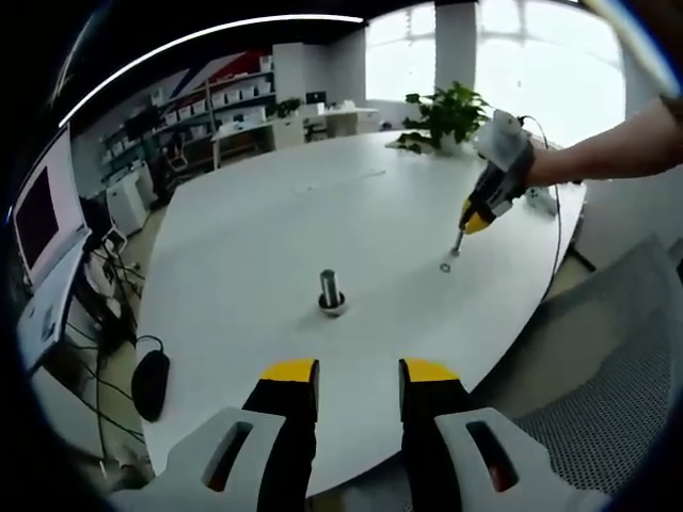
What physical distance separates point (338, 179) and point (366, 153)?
32.1 cm

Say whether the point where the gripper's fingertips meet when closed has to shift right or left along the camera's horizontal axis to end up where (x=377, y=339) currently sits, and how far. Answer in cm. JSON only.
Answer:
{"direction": "right", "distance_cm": 3.0}

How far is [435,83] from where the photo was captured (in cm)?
217.4

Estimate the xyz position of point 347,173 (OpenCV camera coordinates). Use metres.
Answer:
(-0.026, -0.280, 0.689)

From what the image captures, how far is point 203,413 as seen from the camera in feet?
0.600

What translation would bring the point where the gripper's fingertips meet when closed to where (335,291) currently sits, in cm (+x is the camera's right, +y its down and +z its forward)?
(-2.2, -1.1, 15.7)

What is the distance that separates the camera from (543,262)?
0.366 m

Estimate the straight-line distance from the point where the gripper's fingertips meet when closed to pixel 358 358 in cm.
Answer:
14.7

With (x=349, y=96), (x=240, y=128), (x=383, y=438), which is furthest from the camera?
(x=349, y=96)

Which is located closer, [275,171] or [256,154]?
[275,171]

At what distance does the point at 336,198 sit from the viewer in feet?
1.812

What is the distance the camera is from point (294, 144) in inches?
100.80

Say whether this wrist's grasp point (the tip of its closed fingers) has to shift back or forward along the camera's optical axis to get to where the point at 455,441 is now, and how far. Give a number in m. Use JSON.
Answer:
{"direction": "back", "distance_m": 0.080}

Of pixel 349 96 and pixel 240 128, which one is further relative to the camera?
pixel 349 96

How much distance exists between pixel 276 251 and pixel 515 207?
66.6cm

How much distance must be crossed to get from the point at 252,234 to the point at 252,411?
448 millimetres

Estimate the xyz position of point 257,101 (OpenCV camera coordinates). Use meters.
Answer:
(-2.076, -3.367, 3.590)

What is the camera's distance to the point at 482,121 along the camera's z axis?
751 mm

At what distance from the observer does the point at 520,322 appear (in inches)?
10.66

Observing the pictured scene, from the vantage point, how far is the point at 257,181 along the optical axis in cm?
68.5

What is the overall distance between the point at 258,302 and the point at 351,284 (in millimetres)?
146

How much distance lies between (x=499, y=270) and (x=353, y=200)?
1.219 feet

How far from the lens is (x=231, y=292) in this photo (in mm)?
332

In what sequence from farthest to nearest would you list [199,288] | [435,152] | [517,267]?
[435,152] → [517,267] → [199,288]

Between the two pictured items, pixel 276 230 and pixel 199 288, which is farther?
pixel 276 230

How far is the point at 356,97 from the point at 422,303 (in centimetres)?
466.8

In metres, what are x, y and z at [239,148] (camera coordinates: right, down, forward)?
(-2.376, -2.288, 3.779)
